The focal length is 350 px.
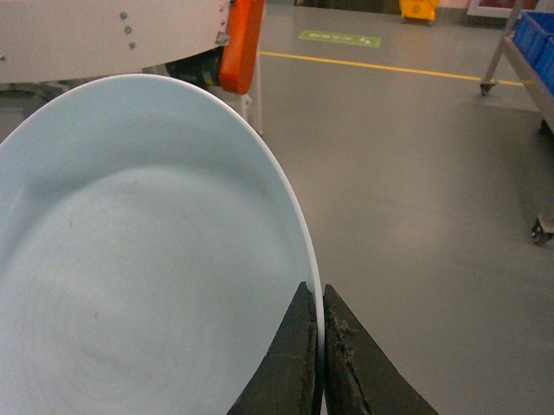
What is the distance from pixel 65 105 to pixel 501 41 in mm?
2759

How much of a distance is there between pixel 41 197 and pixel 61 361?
0.224 feet

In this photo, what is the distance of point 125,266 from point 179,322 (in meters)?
0.033

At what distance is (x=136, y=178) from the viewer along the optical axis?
141 mm

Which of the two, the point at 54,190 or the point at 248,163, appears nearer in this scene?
the point at 248,163

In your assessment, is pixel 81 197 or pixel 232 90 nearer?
pixel 81 197

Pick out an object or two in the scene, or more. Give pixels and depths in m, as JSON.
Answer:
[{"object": "blue tray", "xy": [538, 50], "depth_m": 1.780}]

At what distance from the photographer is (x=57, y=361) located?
0.129 meters

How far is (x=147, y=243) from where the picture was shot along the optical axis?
13.4cm

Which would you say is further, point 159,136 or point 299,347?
point 159,136

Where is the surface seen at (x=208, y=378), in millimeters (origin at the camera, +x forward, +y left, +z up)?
(112, 24, -53)

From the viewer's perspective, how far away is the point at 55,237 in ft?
0.476

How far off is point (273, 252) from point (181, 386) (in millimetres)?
54

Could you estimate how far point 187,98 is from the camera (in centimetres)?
12.0

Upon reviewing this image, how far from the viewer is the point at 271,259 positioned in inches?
4.46

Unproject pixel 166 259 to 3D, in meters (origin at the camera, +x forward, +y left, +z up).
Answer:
(0.129, 0.043, -0.017)

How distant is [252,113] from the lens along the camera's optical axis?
1.889m

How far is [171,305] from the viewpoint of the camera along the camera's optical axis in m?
0.124
